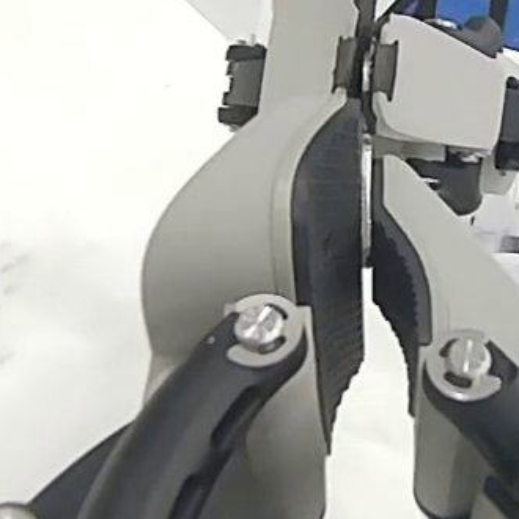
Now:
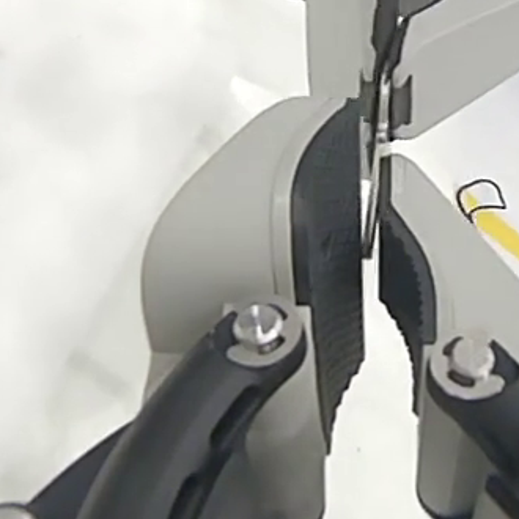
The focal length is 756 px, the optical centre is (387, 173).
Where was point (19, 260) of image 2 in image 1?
[31, 440]
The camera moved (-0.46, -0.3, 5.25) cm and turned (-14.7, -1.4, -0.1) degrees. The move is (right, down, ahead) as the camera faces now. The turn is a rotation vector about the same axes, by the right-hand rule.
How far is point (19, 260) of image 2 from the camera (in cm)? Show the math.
Match in image 1: (31, 440)
Lens distortion: too large to triangulate
Estimated depth ≈ 25.8 cm
